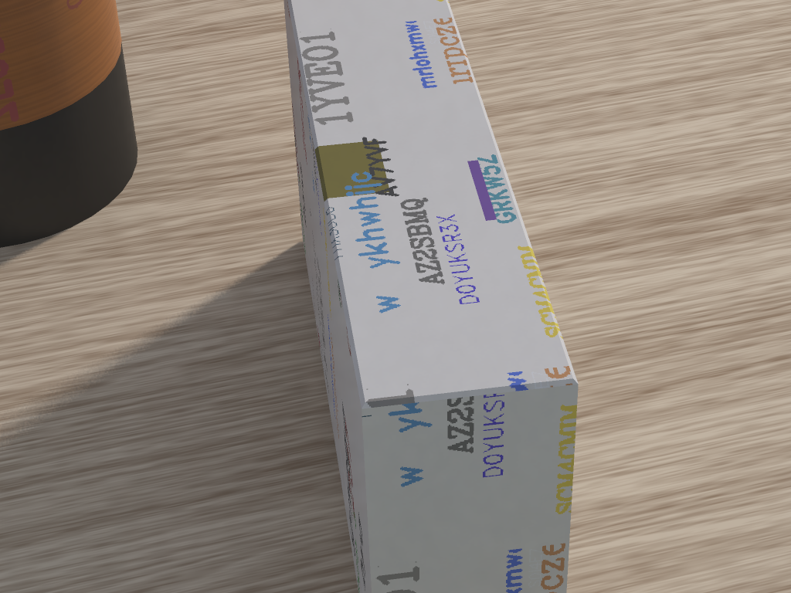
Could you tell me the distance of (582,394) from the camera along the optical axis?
43.1 centimetres

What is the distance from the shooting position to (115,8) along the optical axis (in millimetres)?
491

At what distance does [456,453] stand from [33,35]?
0.211 meters

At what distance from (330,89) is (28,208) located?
0.141m

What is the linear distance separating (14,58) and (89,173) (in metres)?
0.049

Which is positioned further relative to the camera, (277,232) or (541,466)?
(277,232)

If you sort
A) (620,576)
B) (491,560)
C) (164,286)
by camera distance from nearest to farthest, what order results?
(491,560), (620,576), (164,286)

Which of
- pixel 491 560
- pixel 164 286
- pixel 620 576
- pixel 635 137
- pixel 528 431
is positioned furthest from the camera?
pixel 635 137

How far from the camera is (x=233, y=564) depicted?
0.388 m

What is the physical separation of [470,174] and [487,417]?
0.226 feet

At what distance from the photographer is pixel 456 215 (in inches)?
13.35

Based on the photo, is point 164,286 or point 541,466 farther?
point 164,286

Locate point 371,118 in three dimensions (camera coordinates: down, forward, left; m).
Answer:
(-0.040, 0.369, 0.005)

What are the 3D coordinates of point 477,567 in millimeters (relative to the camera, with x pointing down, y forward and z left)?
(54, 326, -16)

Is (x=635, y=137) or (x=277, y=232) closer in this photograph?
(x=277, y=232)

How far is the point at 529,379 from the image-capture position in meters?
0.299

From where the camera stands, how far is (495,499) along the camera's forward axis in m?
0.315

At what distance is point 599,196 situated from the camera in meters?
0.500

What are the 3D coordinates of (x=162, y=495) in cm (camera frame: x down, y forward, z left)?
(4.9, 40.6, 5.8)

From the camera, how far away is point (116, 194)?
506mm

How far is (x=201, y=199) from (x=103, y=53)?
5.4 cm

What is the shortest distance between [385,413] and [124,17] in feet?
1.102

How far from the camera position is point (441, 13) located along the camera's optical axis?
1.329 feet
